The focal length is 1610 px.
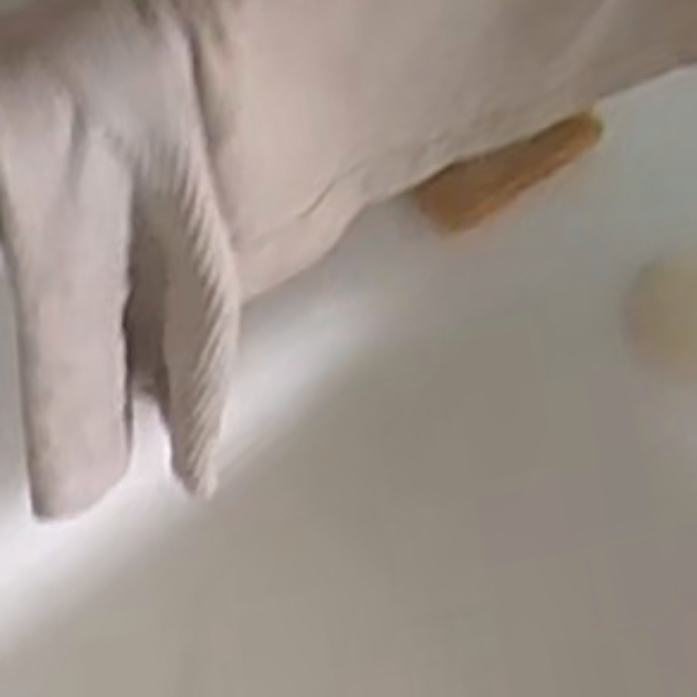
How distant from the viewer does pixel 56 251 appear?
1.215 feet

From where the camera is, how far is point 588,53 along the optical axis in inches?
18.80

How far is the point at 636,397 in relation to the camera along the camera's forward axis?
2.029 ft

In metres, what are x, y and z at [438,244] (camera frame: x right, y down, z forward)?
(0.035, -0.041, 0.631)

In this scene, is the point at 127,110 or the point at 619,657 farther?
the point at 619,657

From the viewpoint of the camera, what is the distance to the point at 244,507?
0.669 metres

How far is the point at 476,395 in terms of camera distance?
644 mm

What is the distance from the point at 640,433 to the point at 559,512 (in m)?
0.048

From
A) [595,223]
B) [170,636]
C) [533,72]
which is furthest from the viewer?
[170,636]

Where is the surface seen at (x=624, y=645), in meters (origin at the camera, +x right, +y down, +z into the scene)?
(0.107, 0.114, 0.639)

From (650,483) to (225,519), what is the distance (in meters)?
0.174

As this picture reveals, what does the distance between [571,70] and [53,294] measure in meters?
0.180

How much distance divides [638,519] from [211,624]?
182mm

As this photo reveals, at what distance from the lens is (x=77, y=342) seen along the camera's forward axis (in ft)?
1.355

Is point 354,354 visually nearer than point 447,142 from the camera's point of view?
No

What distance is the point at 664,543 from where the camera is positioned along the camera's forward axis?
625 mm

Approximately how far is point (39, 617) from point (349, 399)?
0.148 meters

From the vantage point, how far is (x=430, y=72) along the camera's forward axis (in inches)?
17.11

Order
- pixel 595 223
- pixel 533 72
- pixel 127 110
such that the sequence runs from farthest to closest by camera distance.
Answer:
1. pixel 595 223
2. pixel 533 72
3. pixel 127 110

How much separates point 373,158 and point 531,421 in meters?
0.208

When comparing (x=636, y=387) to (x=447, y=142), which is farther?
(x=636, y=387)

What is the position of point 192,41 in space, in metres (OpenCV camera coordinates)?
(-0.034, -0.068, 0.349)

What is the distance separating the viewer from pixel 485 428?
2.119 ft
